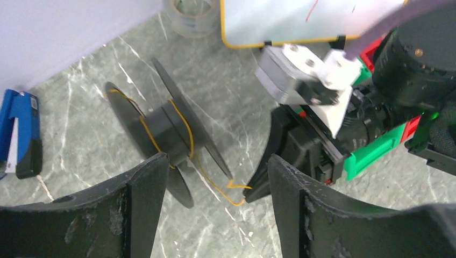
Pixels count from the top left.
Would pushing the spool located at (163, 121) to the left, as seen from the camera, move it toward the blue stapler?
[A] yes [B] no
Answer: [A] yes
Dragging the mouse pointer from the blue stapler to the spool in this image, which way would it move, right or left?
[A] left [B] right
Answer: [B] right
